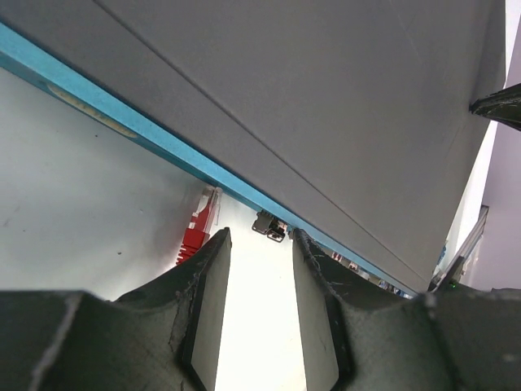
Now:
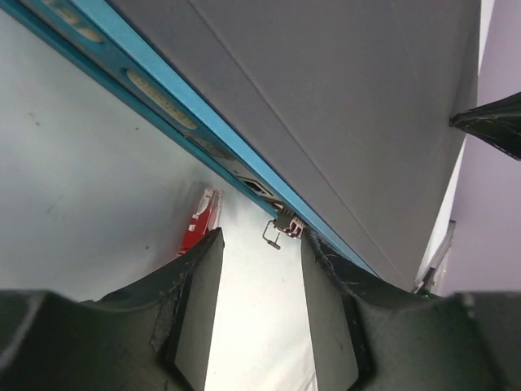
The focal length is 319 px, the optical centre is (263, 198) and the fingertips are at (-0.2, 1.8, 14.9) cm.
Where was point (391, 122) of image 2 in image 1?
[388, 111]
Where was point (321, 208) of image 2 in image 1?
[302, 210]
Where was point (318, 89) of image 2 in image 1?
[285, 83]
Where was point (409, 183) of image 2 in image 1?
[418, 173]
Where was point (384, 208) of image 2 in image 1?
[386, 202]
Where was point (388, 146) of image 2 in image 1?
[386, 137]
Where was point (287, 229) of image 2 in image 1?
[266, 231]
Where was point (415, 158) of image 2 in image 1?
[424, 146]
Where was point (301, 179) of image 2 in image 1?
[273, 181]
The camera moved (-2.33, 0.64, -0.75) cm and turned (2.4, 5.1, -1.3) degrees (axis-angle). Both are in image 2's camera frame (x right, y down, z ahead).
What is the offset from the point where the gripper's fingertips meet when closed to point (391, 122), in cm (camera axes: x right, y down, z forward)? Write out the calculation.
In image 1: (388, 111)
Lens distortion: small
With the camera's turn undone = (388, 111) rotated by (-2.4, -5.1, 1.3) degrees = (357, 130)
Parallax in x = 357 − 391 = -34 px
Pixels from centre = 357 − 263 = 94 px
Depth = (focal length × move right − pixels from centre × move ahead) / parallax = (319 × (-2.33) − 94 × (-0.75)) / (-34) = (-743.27 − (-70.5)) / (-34) = -672.77 / (-34) = 19.8 cm
Right of the camera = (x − centre x) × depth / focal length = (391 − 263) × 19.8 / 319 = 7.9 cm
Down from the camera = (y − centre y) × depth / focal length = (122 − 198) × 19.8 / 319 = -4.7 cm
Offset = (right, down, depth) − fingertips = (7.9, -4.7, 19.8) − (-0.2, 1.8, 14.9) = (8.1, -6.5, 4.9) cm
Is that point where the fingertips would close? no
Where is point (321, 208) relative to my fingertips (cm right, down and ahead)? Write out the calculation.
In image 1: (302, 210)
Lens distortion: small
With the camera's turn undone = (302, 210) rotated by (-2.4, -5.1, 1.3) degrees = (273, 224)
Parallax in x = 273 − 321 = -48 px
Pixels from centre = 273 − 263 = 10 px
Depth = (focal length × move right − pixels from centre × move ahead) / parallax = (319 × (-2.33) − 10 × (-0.75)) / (-48) = (-743.27 − (-7.5)) / (-48) = -735.77 / (-48) = 15.3 cm
Right of the camera = (x − centre x) × depth / focal length = (321 − 263) × 15.3 / 319 = 2.8 cm
Down from the camera = (y − centre y) × depth / focal length = (208 − 198) × 15.3 / 319 = 0.5 cm
Offset = (right, down, depth) − fingertips = (2.8, 0.5, 15.3) − (-0.2, 1.8, 14.9) = (3.0, -1.3, 0.4) cm
Is that point where the fingertips would close? maybe
